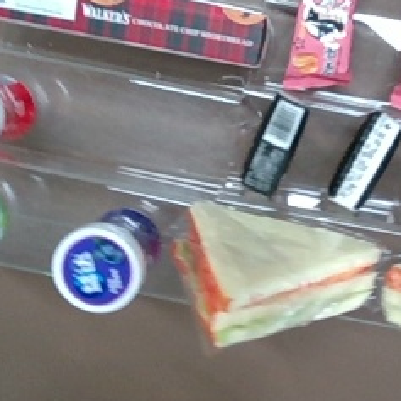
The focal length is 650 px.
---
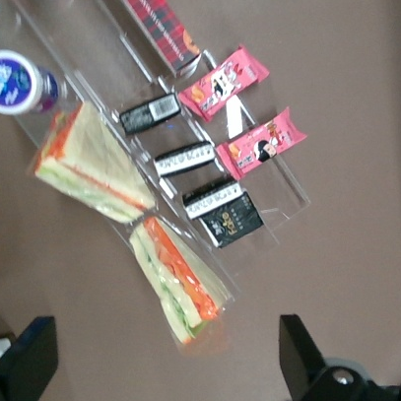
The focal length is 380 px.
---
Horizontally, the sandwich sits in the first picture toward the right.
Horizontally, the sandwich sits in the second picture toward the left.
